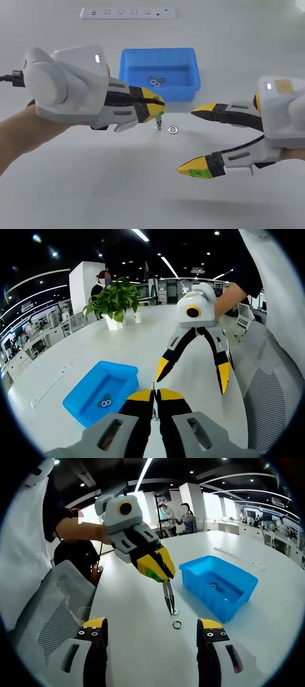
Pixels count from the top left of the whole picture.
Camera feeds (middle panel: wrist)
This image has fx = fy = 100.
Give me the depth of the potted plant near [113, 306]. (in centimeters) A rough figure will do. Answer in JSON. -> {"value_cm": 52}
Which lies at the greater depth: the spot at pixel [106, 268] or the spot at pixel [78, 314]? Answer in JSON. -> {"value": "spot at pixel [106, 268]"}
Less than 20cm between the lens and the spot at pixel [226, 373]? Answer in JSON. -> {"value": true}
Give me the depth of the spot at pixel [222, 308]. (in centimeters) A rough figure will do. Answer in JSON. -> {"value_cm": 21}
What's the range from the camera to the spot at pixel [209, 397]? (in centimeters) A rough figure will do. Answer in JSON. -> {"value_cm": 18}
